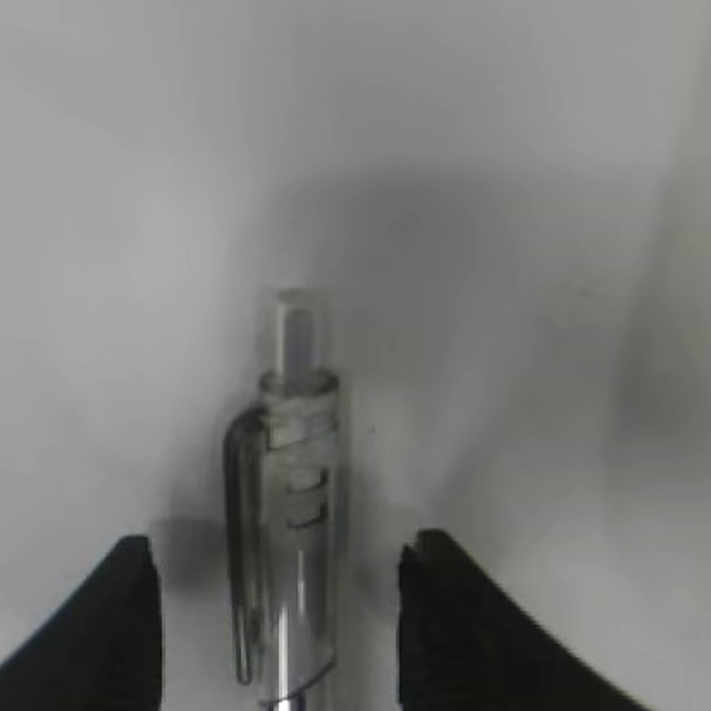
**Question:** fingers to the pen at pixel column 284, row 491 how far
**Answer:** 0.014 metres

